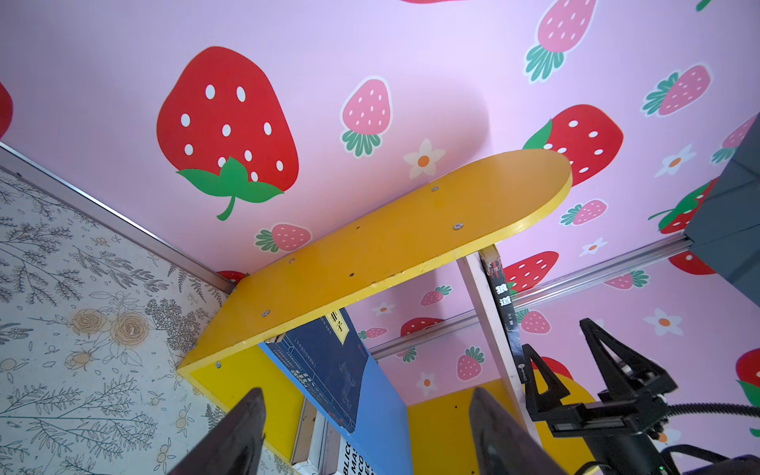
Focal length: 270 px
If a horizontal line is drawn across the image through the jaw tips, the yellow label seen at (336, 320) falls above it.
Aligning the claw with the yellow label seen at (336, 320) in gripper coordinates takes 48 mm left and 201 mm down.
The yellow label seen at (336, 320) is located 345 mm from the end effector's fingertips.
